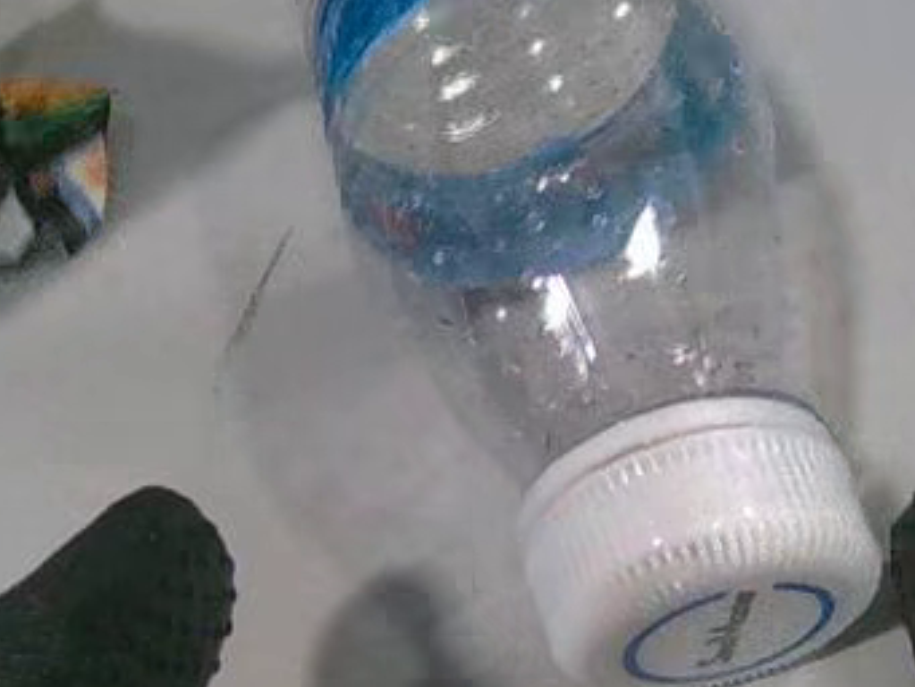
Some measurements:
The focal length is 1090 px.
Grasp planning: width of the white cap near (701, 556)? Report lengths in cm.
In reality, the white cap near (701, 556) is 2.8 centimetres wide.
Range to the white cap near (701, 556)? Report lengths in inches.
The white cap near (701, 556) sits 3.4 inches from the camera.
